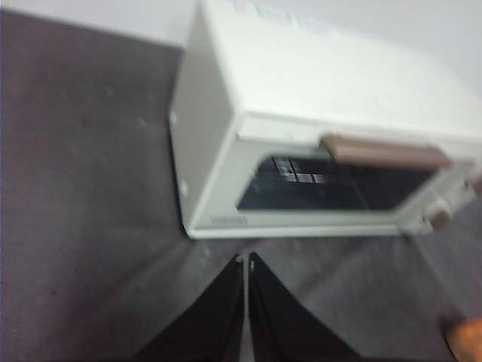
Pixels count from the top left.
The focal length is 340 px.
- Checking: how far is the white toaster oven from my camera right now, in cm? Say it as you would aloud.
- twenty-seven centimetres
